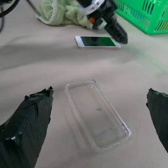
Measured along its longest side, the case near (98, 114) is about 12 cm.
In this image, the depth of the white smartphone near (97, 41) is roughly 36 cm.
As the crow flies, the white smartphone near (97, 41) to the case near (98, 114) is 21 cm.
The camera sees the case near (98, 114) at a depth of 22 cm.
